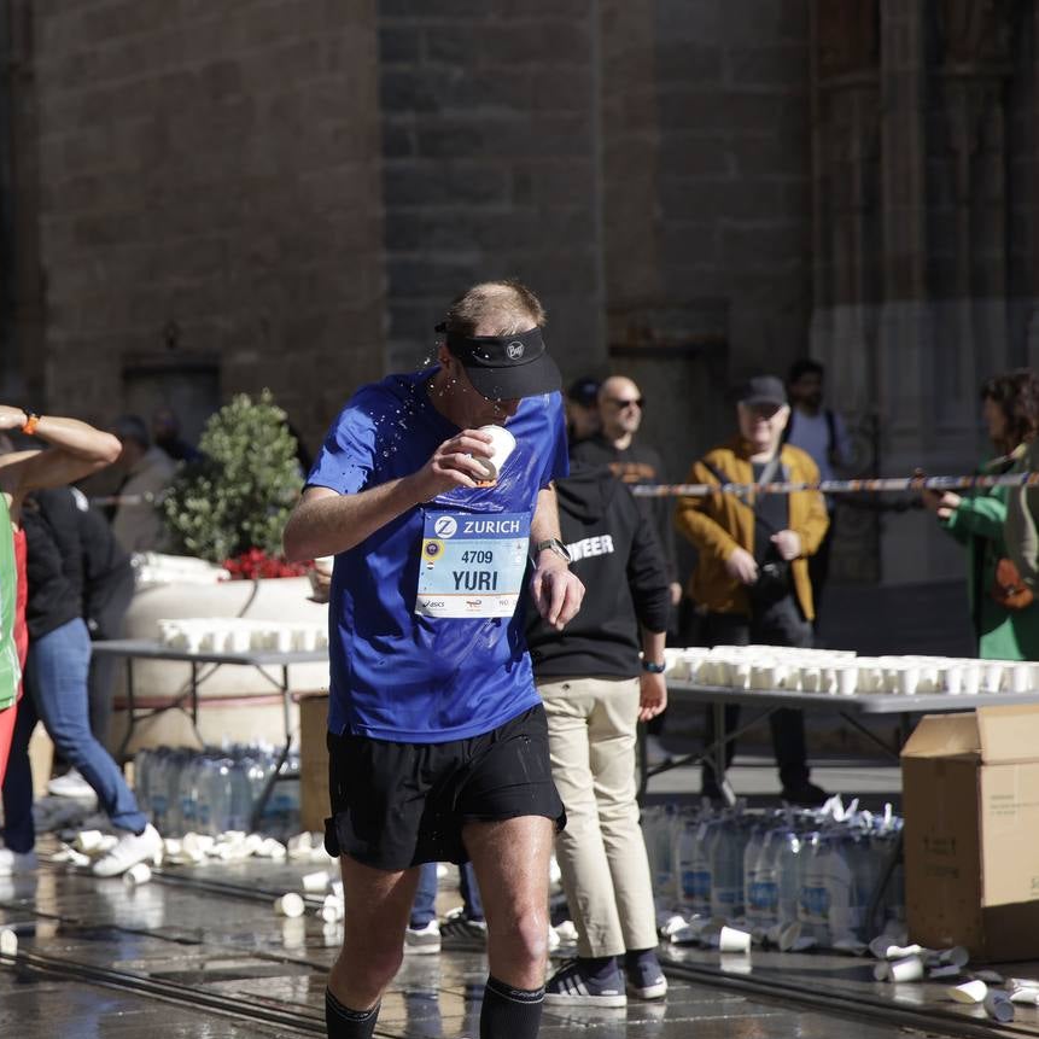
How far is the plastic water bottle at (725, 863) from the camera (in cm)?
1810.1
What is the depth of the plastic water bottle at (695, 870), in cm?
1843.9
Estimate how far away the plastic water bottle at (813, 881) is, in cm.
1748.4
